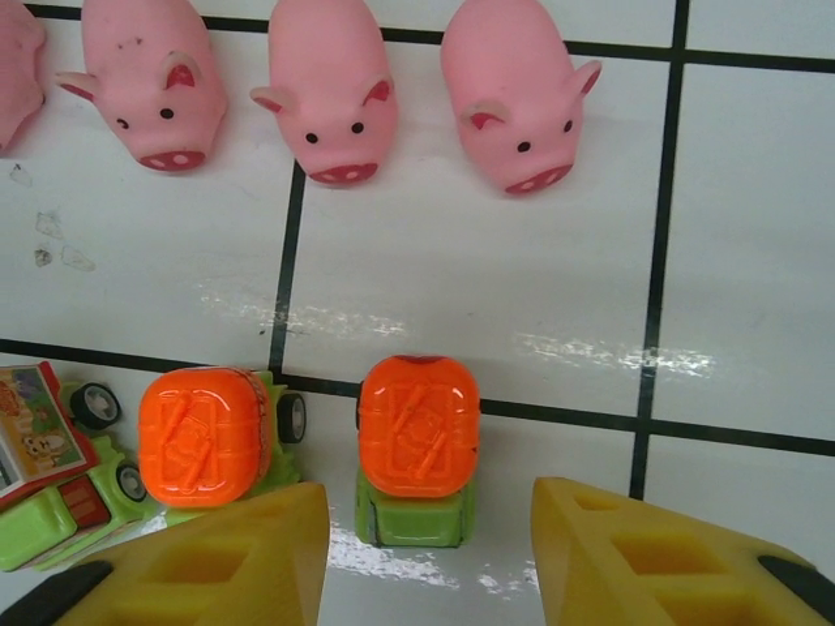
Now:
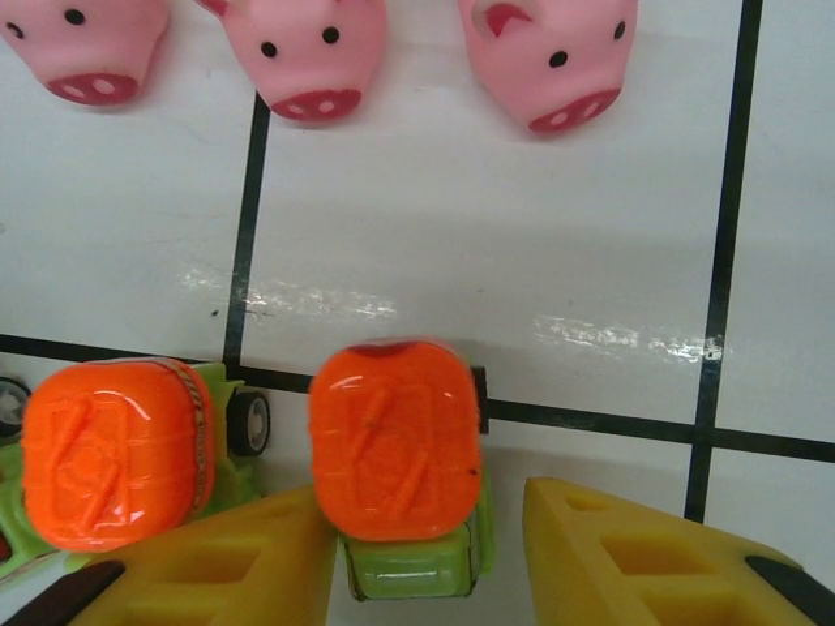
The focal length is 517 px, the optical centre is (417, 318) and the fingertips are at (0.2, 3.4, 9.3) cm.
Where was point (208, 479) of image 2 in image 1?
[267, 456]
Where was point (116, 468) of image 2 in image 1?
[209, 444]
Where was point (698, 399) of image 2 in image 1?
[639, 397]
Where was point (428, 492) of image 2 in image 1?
[443, 461]
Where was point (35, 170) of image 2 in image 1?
[120, 220]
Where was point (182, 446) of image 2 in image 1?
[252, 430]
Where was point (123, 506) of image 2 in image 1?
[213, 472]
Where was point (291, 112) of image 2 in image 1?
[324, 179]
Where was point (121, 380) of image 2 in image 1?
[210, 381]
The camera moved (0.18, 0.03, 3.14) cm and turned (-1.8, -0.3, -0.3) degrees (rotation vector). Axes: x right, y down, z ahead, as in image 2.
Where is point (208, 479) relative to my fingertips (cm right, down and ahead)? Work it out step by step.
Match in image 1: (267, 456)
Lens distortion: small
Corrected for the turn = (267, 456) rotated by (1.8, 0.3, 0.3) degrees = (270, 438)
Disparity in x = 270 − 208 = 62 px
Pixels from centre = 270 − 417 = -147 px
Depth = (focal length × move right − pixels from centre × move ahead) ÷ disparity = (517 × 0.18 − (-147) × 3.14) ÷ 62 = (93.06 − (-461.58)) ÷ 62 = 554.64 ÷ 62 = 8.9 cm
Right of the camera = (x − centre x) × depth ÷ focal length = (208 − 417) × 8.9 ÷ 517 = -3.6 cm
Down from the camera = (y − centre y) × depth ÷ focal length = (479 − 318) × 8.9 ÷ 517 = 2.8 cm
From the fingertips = (right, down, depth) − fingertips = (-3.6, 2.8, 8.9) − (0.2, 3.4, 9.3) = (-3.8, -0.6, -0.4) cm
Between the fingers? maybe
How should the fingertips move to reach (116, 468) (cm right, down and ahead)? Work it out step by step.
Match in image 1: (209, 444)
Lens distortion: small
Corrected for the turn = (209, 444) rotated by (1.8, 0.3, 0.3) degrees = (213, 426)
Disparity in x = 213 − 116 = 97 px
Pixels from centre = 213 − 417 = -204 px
Depth = (focal length × move right − pixels from centre × move ahead) ÷ disparity = (517 × 0.18 − (-204) × 3.14) ÷ 97 = (93.06 − (-640.56)) ÷ 97 = 733.62 ÷ 97 = 7.6 cm
Right of the camera = (x − centre x) × depth ÷ focal length = (116 − 417) × 7.6 ÷ 517 = -4.4 cm
Down from the camera = (y − centre y) × depth ÷ focal length = (468 − 318) × 7.6 ÷ 517 = 2.2 cm
From the fingertips = (right, down, depth) − fingertips = (-4.4, 2.2, 7.6) − (0.2, 3.4, 9.3) = (-4.6, -1.2, -1.7) cm
Between the fingers? no
